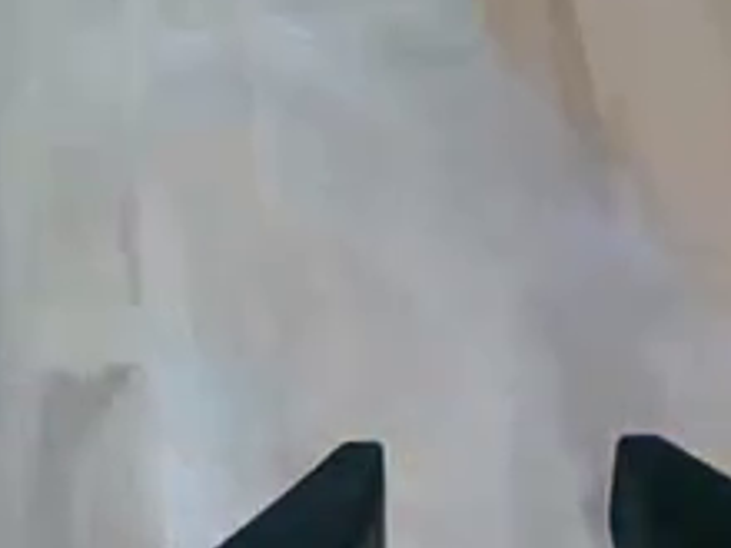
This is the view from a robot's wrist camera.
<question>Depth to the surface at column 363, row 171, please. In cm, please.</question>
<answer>about 36.9 cm</answer>
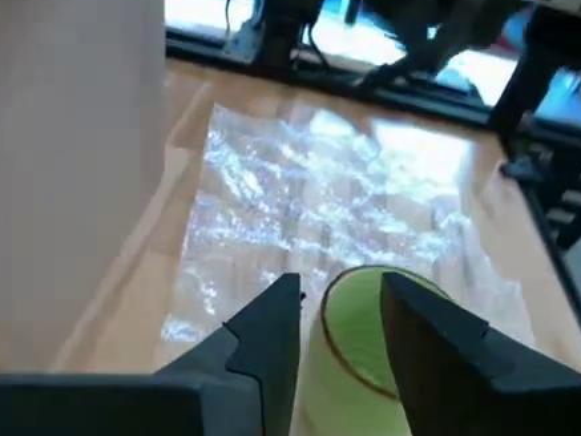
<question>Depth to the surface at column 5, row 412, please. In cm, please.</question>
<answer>about 3.7 cm</answer>
